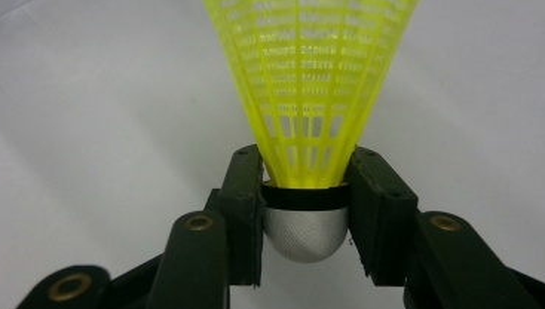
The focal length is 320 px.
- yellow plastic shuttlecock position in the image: <312, 72>
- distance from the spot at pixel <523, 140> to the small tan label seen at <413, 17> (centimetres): no small tan label in view
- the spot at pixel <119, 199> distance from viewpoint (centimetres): 14.1
